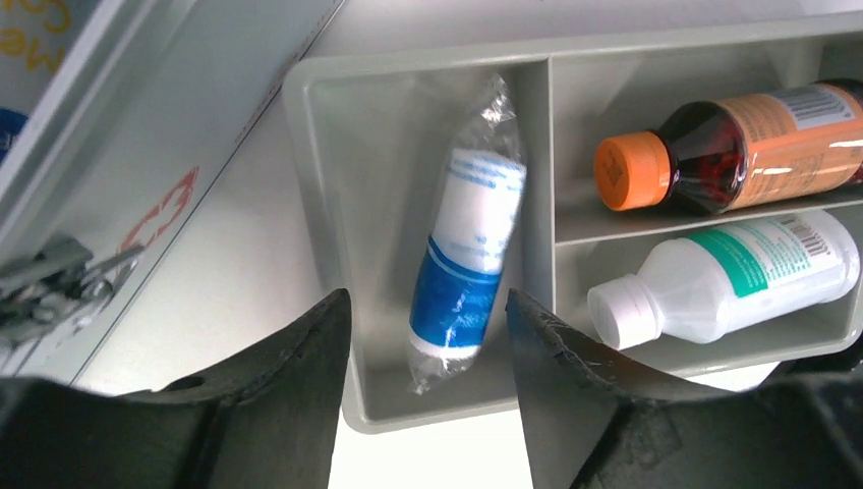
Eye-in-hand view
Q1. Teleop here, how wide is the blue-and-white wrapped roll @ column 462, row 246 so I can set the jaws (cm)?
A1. Approx. 2.9 centimetres

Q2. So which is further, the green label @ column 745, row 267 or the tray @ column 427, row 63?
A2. The green label

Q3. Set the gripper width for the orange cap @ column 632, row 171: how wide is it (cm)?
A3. Approx. 2.9 centimetres

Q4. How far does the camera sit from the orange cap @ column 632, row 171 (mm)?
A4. Approx. 159 millimetres

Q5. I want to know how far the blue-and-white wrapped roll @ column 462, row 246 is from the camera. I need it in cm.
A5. Approx. 16.1 centimetres

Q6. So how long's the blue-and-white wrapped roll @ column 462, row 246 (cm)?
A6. Approx. 12.3 centimetres

